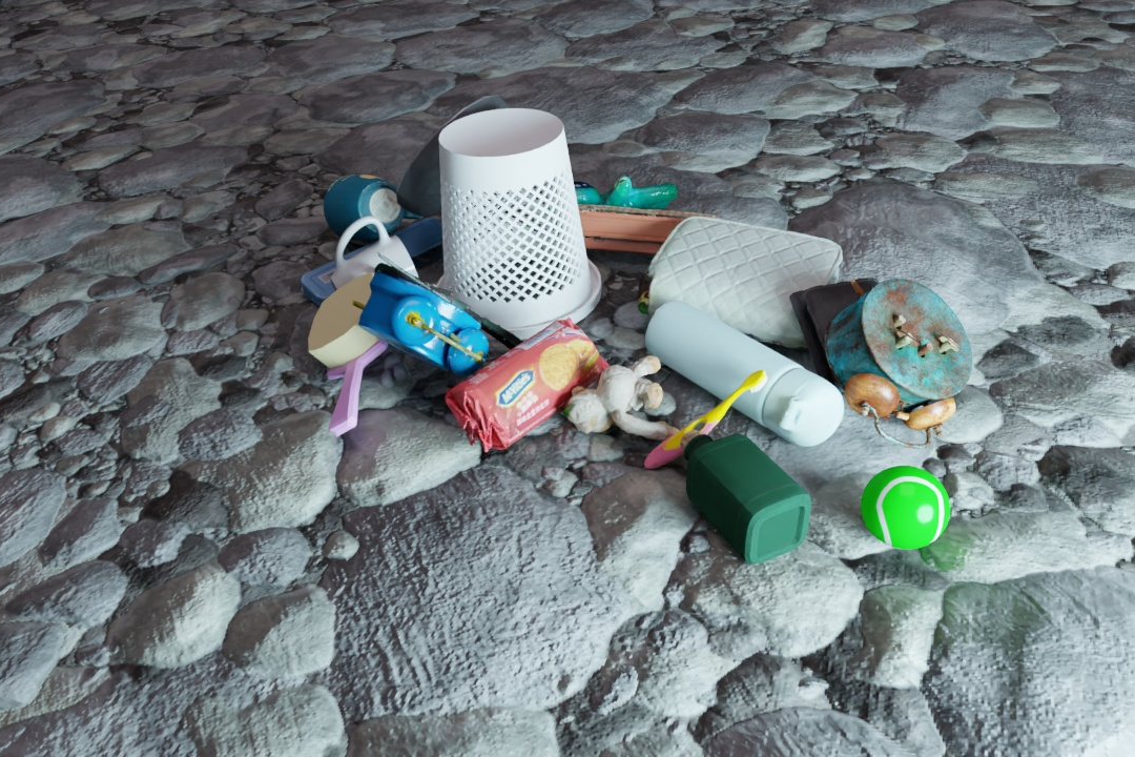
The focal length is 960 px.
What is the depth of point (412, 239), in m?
1.19
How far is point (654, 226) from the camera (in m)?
1.13
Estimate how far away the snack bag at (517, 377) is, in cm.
92.7
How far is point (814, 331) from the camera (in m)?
0.92
